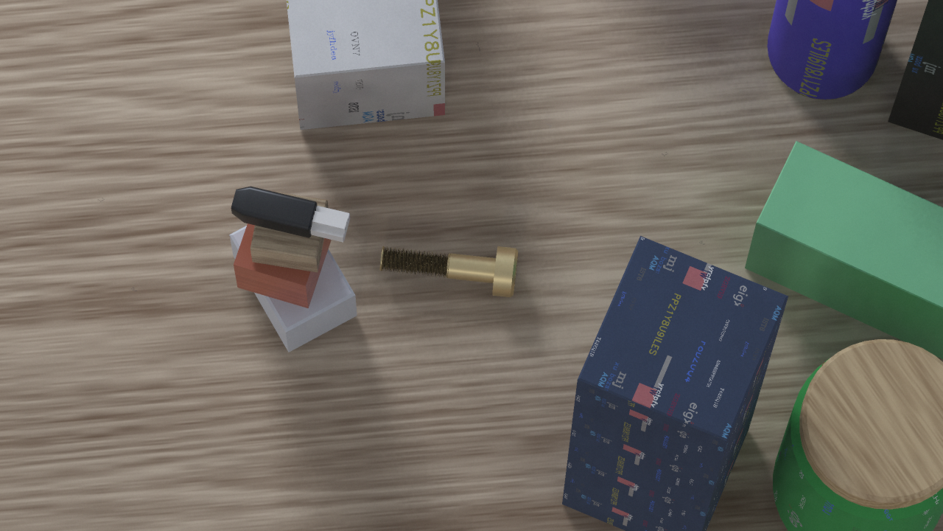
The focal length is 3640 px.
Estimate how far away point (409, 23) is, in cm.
165.1
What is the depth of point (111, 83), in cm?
171.6
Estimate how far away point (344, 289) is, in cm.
164.9
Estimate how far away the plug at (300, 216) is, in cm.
158.7
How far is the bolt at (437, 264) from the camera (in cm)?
168.6
